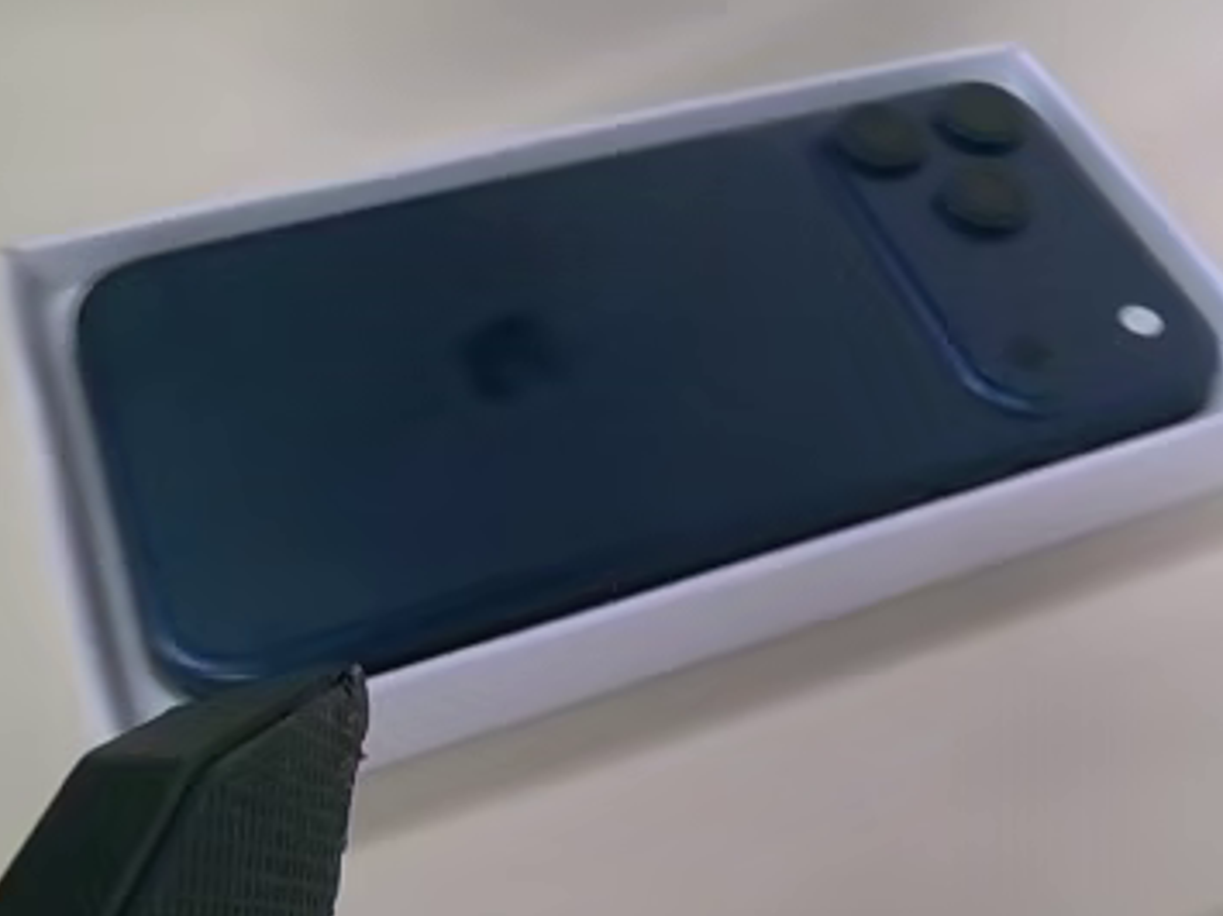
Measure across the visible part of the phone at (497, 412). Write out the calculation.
Physical size ≈ 16.5 cm
Endpoints: (110, 497), (1164, 268)
Size in pixels = √((1164 − 110)² + (497 − 268)²) = 1079 px
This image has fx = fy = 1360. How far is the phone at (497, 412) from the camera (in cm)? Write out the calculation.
Depth = focal length × physical size / size in pixels = 1360 × 16.5 / 1079 = 20.8 cm
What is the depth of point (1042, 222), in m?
0.224
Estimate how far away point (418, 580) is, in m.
0.180
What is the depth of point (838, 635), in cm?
18.7
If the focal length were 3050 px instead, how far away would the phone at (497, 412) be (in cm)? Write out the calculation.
Depth = focal length × physical size / size in pixels = 3050 × 16.5 / 1079 = 46.6 cm
